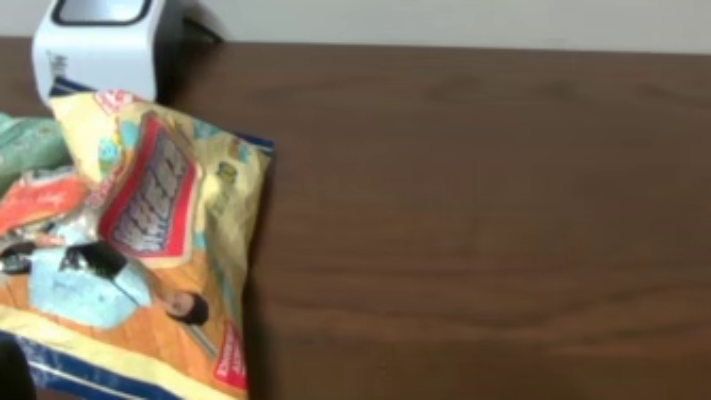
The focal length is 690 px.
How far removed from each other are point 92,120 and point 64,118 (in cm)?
2.8

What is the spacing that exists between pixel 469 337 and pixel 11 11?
528 mm

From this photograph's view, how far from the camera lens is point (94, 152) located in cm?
34.3

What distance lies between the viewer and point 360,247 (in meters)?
0.374

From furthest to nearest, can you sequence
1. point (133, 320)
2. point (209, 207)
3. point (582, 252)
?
point (582, 252) → point (209, 207) → point (133, 320)

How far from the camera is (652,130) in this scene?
465 millimetres

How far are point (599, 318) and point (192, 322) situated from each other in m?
0.186

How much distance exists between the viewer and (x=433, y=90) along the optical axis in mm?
523

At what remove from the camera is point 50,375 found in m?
0.271

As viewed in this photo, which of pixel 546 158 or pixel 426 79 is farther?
pixel 426 79

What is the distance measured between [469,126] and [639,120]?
12.1 cm

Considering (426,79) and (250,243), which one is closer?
(250,243)

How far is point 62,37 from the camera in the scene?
0.476 m

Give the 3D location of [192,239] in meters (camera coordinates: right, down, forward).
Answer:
(-0.070, 0.017, 0.304)

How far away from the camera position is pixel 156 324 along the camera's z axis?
10.52 inches

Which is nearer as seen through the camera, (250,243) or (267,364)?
(267,364)

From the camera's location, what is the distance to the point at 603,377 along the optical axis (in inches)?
11.73

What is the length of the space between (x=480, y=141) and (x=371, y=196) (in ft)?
0.311

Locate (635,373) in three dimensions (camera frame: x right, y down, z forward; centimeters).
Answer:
(12.0, 7.4, 29.9)

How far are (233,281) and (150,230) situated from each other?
4.7 centimetres

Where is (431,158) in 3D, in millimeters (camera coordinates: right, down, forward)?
(49, -27, 446)

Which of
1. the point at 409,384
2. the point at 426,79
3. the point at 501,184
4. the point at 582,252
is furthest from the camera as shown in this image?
the point at 426,79

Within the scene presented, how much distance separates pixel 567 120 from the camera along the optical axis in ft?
1.575
